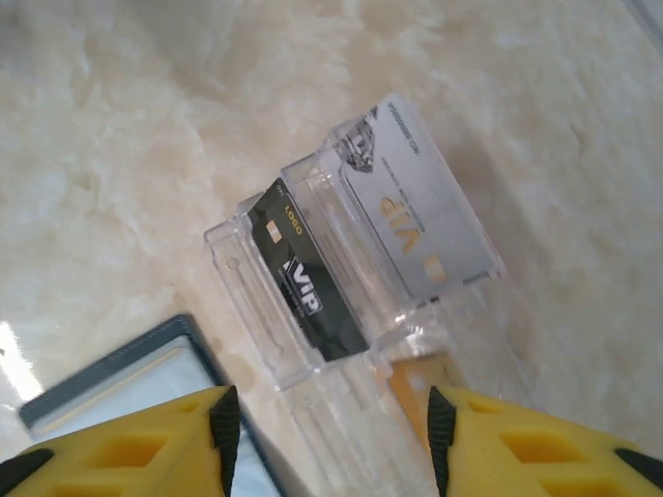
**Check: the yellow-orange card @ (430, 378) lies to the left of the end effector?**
no

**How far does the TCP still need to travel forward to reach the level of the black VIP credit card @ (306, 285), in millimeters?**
roughly 114 mm

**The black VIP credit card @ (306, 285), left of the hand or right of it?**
left

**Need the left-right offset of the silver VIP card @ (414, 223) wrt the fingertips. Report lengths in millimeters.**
right: 37 mm

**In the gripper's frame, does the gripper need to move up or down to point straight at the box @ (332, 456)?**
down

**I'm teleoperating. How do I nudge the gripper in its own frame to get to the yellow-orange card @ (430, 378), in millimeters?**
right: 44 mm; down: 59 mm; forward: 72 mm

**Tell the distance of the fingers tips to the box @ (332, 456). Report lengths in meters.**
roughly 0.181 m

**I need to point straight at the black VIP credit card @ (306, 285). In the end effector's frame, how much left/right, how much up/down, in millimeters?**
left: 13 mm; down: 34 mm

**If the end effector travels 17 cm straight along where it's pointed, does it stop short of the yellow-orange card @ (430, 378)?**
no

